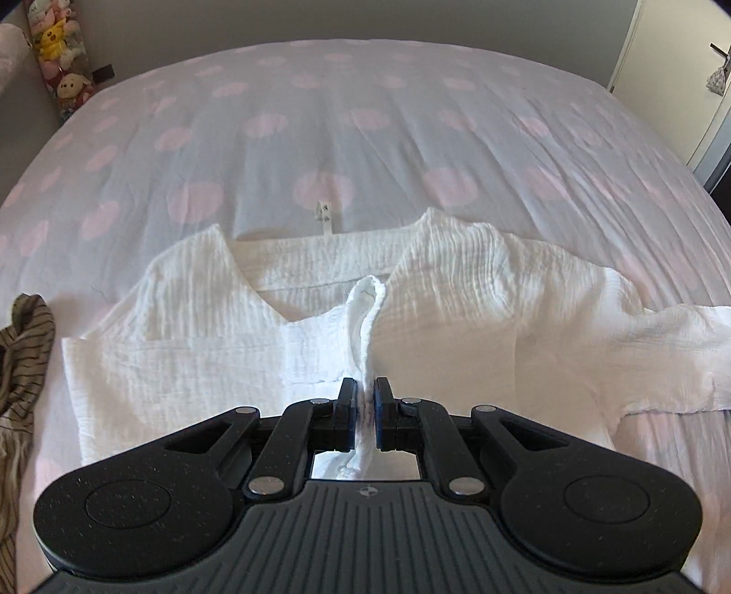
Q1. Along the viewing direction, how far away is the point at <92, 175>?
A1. 38.0 centimeters

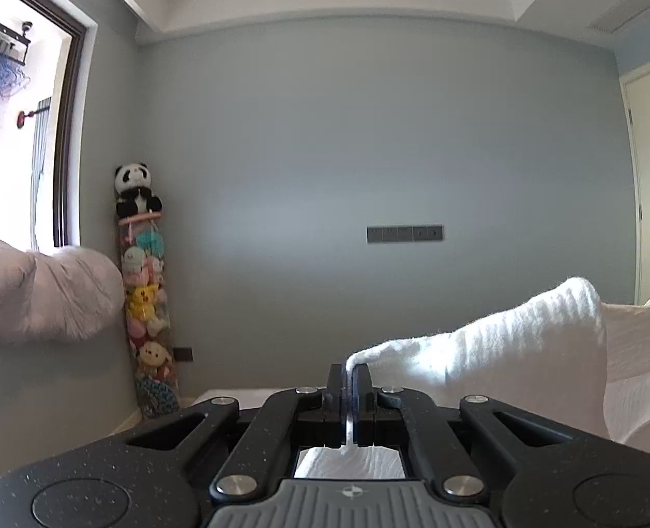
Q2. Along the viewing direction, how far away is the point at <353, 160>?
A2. 206.2 centimeters

